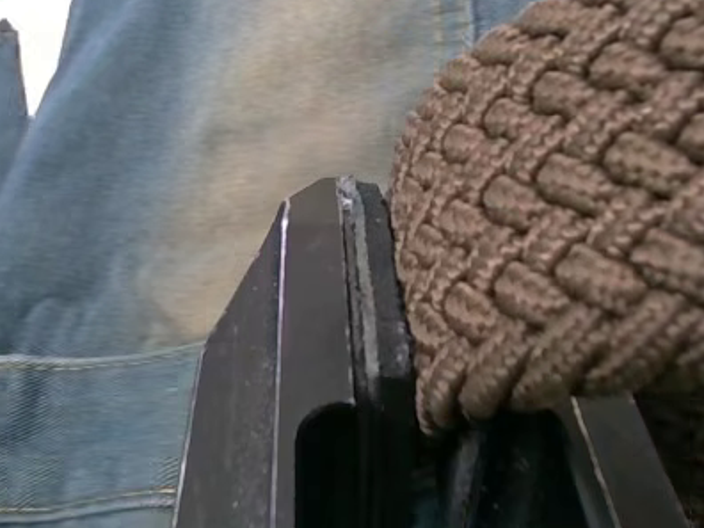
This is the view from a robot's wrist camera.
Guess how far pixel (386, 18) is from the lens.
18.9 cm.
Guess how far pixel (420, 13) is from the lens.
18.2 cm.
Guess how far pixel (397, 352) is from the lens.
6.1 cm.
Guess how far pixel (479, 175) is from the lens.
6.3 cm.
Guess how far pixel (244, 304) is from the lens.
6.9 cm.
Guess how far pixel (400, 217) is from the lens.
7.1 cm.
